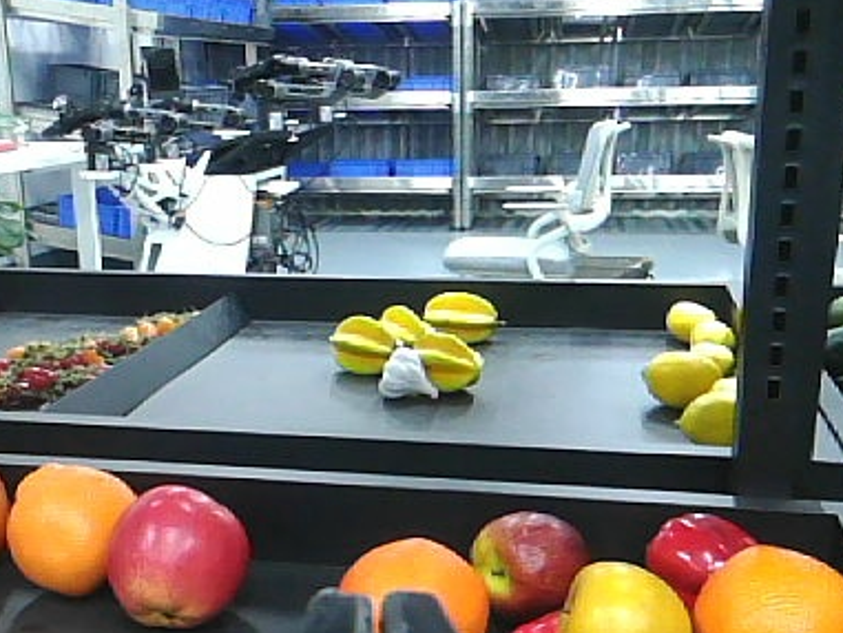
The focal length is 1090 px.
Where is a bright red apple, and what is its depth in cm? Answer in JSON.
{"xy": [527, 556], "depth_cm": 73.1}
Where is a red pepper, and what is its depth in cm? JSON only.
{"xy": [695, 543], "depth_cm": 73.2}
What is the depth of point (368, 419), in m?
1.190
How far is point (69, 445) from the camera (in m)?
0.986
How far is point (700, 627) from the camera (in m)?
0.658
